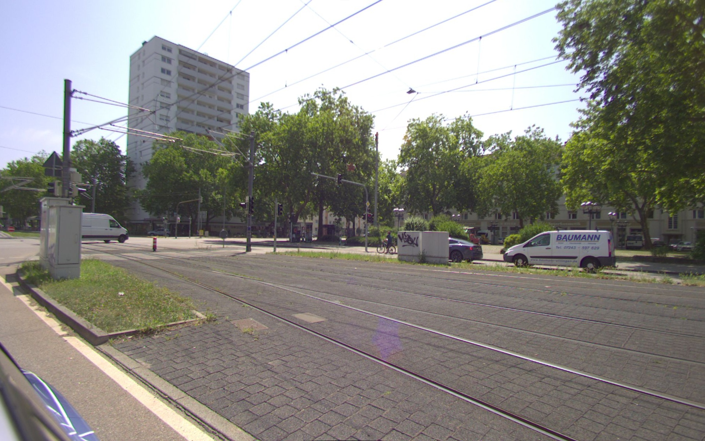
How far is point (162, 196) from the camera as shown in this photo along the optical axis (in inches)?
2869

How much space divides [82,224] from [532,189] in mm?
52985

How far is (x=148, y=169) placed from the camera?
77400 mm

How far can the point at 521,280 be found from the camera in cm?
1143

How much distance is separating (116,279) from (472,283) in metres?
9.29

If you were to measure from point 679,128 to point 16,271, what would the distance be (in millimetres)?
29963

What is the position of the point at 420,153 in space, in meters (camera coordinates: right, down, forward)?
(12.40, -10.92, 62.20)

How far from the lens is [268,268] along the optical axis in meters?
13.0

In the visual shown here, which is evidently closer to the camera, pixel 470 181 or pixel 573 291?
pixel 573 291

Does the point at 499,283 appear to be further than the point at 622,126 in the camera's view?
No

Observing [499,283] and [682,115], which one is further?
[682,115]

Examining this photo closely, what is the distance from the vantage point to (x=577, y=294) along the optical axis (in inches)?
343

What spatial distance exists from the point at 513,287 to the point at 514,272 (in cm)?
451

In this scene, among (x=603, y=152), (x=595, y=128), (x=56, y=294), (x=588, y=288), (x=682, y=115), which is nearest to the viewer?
(x=56, y=294)

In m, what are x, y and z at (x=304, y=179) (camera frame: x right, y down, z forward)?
(-4.88, -4.39, 41.69)

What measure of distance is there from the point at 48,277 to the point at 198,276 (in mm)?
3420

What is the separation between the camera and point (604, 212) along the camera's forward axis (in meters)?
67.9

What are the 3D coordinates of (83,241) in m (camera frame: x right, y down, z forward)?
(-6.61, 0.54, 9.19)

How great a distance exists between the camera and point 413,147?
6772 centimetres

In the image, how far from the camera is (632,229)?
2565 inches

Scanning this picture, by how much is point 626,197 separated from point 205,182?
71.3m

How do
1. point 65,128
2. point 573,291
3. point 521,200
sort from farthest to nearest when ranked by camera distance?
point 521,200 > point 65,128 > point 573,291

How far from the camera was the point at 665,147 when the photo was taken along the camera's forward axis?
68.5ft
